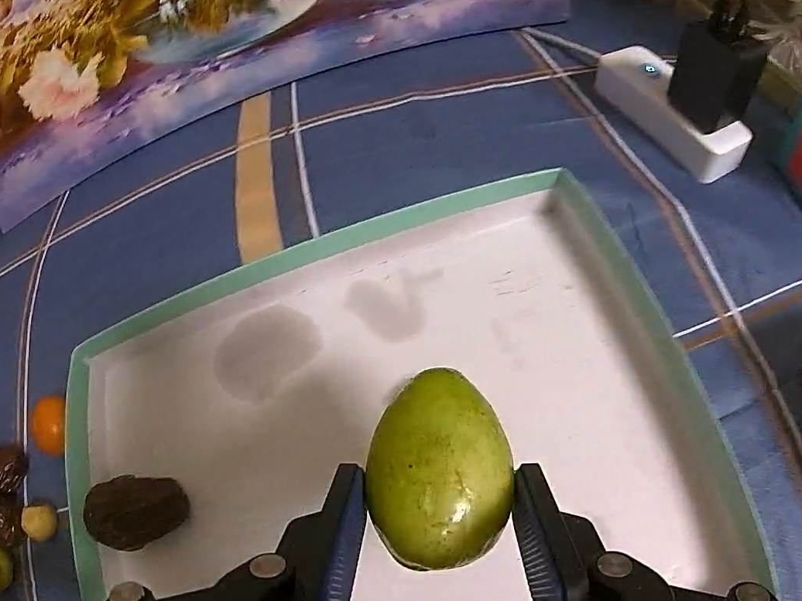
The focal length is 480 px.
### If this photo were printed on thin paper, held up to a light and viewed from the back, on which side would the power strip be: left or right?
Left.

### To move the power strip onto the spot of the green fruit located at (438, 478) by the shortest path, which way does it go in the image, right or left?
Left.

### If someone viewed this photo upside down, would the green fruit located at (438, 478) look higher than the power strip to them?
Yes.

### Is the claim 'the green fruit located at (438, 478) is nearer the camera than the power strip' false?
No.

